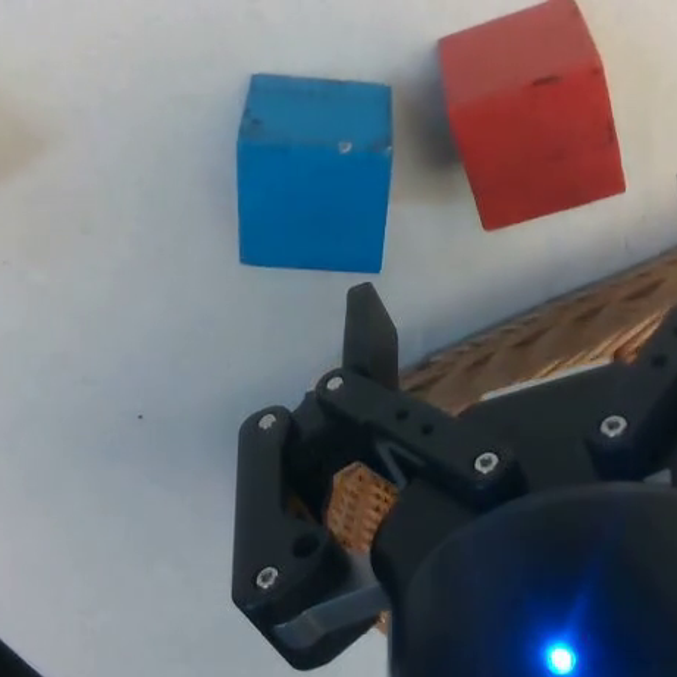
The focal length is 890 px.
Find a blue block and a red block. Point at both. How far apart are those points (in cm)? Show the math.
Blue block: pixel (315, 174), depth ≈ 28.8 cm
Red block: pixel (532, 113), depth ≈ 27.4 cm
Gap in the image plane ≈ 7.0 cm
Depth gap = 28.8 - 27.4 = 1.4 cm
Distance = sqrt(gap in the image plane^2 + depth gap^2) = sqrt(7.0^2 + 1.4^2) = 7.1 cm
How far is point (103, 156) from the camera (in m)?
0.34
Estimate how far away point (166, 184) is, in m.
0.35
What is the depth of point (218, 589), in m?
0.54
